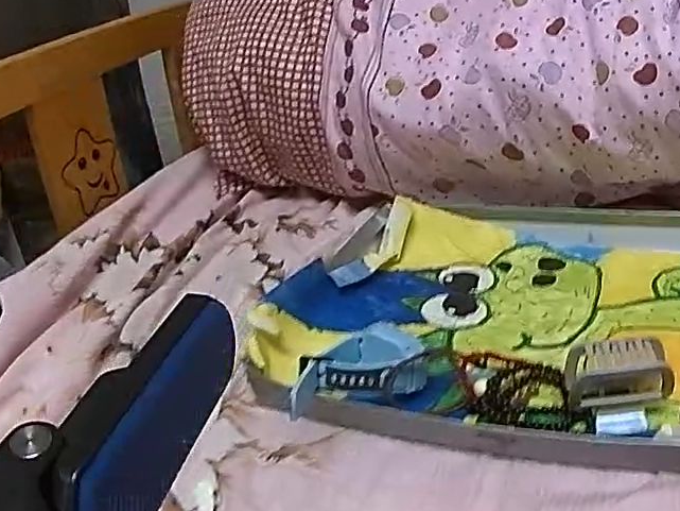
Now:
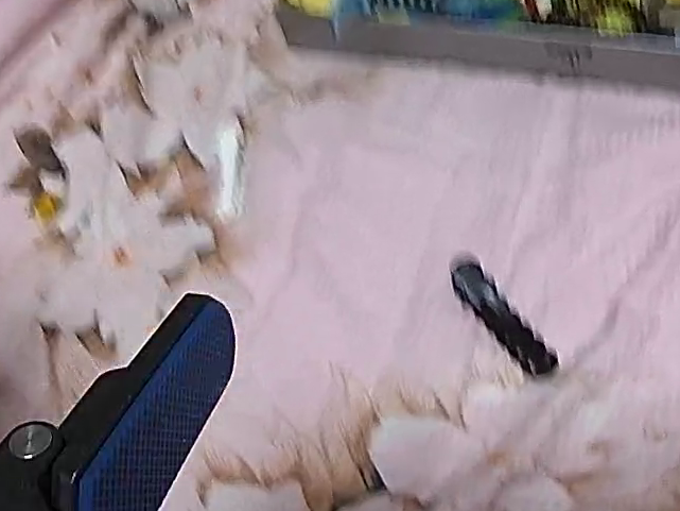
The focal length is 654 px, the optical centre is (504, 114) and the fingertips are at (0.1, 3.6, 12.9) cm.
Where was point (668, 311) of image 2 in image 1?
out of view
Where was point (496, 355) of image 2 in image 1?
out of view
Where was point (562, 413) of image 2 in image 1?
out of view
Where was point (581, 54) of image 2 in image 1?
[510, 441]
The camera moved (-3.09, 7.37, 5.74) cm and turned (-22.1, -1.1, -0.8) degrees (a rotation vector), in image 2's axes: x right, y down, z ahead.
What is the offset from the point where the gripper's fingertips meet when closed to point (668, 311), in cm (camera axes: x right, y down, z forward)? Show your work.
In image 1: out of view, so can't triangulate
Depth by eye ~ 22.6 cm
Right of the camera ~ 6.0 cm
Down from the camera ~ 7.2 cm
From the fingertips = (right, down, depth) - fingertips = (6.0, 7.2, 22.6) - (0.1, 3.6, 12.9) = (5.9, 3.6, 9.7) cm
Between the fingers? no
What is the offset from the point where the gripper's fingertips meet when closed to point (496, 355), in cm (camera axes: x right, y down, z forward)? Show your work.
In image 1: out of view, so can't triangulate
Depth by eye ~ 22.3 cm
Right of the camera ~ -0.3 cm
Down from the camera ~ 8.6 cm
From the fingertips = (right, down, depth) - fingertips = (-0.3, 8.6, 22.3) - (0.1, 3.6, 12.9) = (-0.4, 5.0, 9.4) cm
Between the fingers? no
